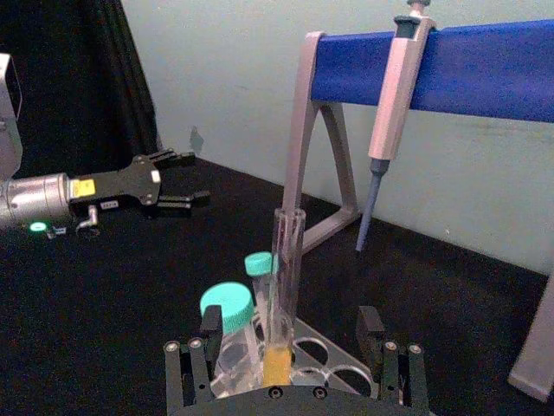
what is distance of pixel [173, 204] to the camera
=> The depth of pixel [173, 204] is 15.0 inches.
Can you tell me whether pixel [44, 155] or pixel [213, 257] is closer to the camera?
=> Weighing pixel [44, 155] against pixel [213, 257] for camera distance, the nearer is pixel [213, 257].
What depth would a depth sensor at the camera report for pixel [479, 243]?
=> The distance between the lens and pixel [479, 243] is 17.4 inches.
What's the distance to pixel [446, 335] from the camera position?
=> Pixel [446, 335] is at a depth of 13.0 inches.
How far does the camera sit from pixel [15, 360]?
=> The camera depth at pixel [15, 360] is 13.6 inches.
